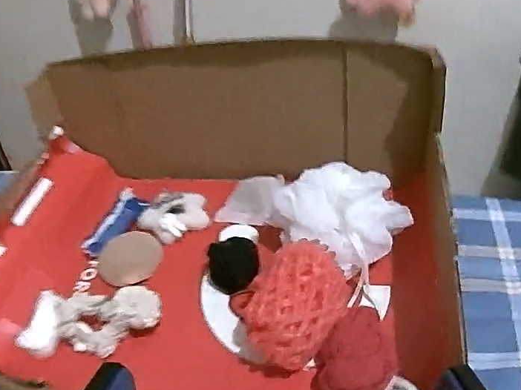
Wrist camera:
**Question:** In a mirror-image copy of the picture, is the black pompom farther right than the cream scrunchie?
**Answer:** no

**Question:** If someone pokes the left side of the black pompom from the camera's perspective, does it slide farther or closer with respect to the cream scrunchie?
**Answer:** farther

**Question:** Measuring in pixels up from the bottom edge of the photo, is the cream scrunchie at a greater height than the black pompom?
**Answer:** no

